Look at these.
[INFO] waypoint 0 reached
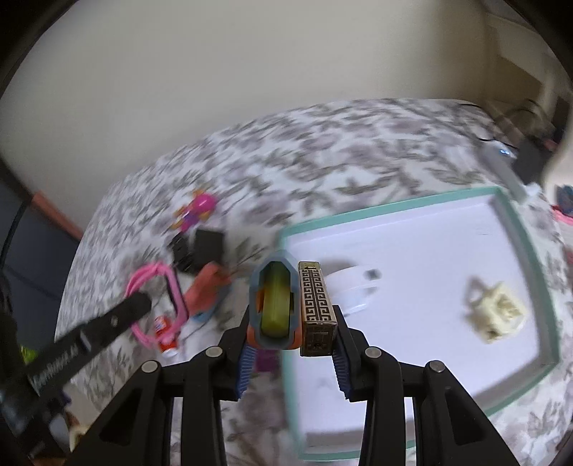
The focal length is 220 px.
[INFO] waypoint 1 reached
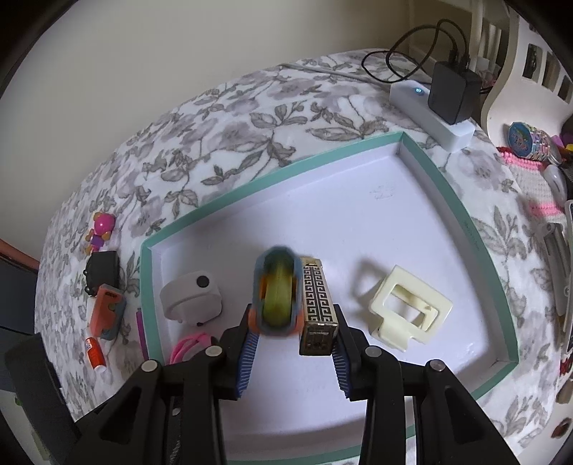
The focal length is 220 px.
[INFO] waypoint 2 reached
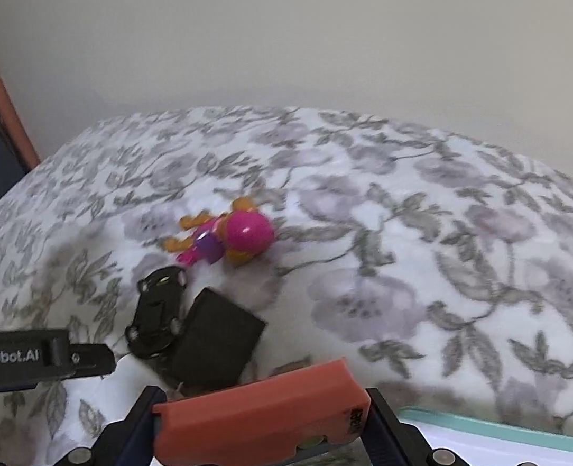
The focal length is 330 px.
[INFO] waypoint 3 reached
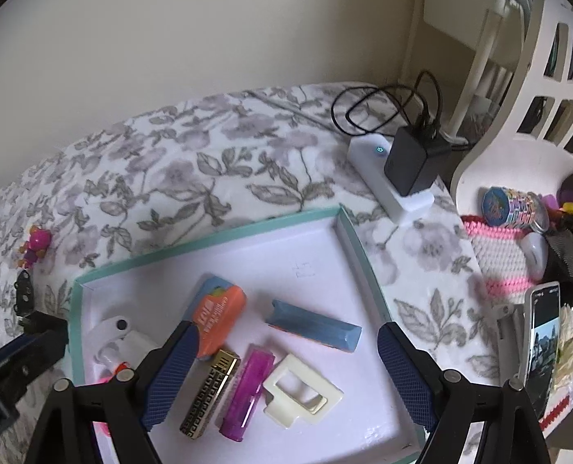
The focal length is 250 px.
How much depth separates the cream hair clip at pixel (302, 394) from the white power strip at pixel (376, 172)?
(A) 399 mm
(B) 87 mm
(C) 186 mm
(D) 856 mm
(B)
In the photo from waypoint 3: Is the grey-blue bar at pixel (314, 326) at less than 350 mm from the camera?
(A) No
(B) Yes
(B)
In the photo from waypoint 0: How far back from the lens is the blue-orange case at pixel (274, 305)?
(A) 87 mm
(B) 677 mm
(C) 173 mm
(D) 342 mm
(A)
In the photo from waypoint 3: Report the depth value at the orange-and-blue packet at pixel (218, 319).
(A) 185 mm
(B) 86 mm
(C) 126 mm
(A)
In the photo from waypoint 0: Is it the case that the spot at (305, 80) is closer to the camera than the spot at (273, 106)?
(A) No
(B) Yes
(B)
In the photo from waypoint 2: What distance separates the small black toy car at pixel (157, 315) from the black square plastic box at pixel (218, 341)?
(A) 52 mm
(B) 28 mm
(A)
